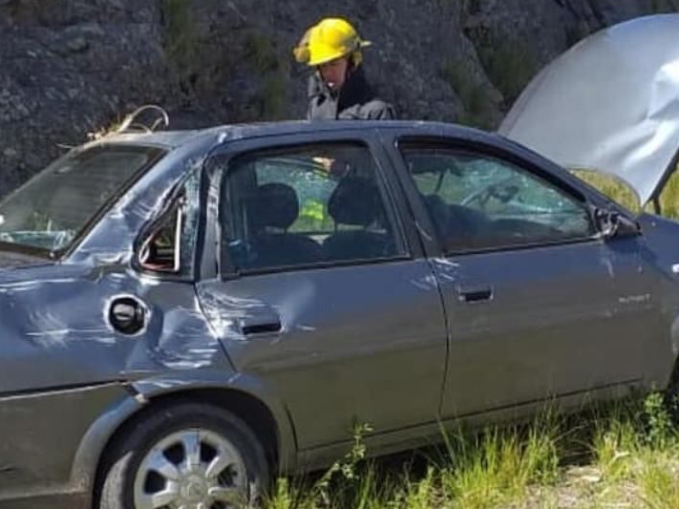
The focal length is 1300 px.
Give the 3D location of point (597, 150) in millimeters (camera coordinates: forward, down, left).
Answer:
(7505, -602, -1491)

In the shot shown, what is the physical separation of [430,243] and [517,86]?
447 inches

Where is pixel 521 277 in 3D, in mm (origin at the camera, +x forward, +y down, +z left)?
(5345, 95, -752)

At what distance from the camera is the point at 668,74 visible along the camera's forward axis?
739 cm

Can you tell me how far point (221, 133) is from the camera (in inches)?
198

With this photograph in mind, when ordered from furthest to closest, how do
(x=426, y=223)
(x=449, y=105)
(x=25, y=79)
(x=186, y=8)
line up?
(x=449, y=105)
(x=186, y=8)
(x=25, y=79)
(x=426, y=223)

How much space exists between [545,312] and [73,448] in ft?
6.77

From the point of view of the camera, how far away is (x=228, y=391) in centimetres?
460

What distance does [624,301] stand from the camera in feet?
18.4

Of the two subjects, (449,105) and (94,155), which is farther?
(449,105)

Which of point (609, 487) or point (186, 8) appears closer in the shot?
point (609, 487)

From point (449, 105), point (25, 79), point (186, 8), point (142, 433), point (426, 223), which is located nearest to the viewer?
point (142, 433)

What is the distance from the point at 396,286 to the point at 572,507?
1122 millimetres

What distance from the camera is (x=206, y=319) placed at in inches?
181

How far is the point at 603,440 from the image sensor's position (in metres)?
5.58

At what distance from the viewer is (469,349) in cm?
515

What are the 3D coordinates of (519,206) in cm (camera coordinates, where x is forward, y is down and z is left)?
(558, -20, -77)

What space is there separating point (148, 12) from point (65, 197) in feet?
19.5

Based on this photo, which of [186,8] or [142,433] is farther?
[186,8]

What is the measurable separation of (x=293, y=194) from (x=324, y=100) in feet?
7.10

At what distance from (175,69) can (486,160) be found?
223 inches

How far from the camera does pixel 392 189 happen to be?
524 cm

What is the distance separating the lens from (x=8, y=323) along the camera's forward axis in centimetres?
432
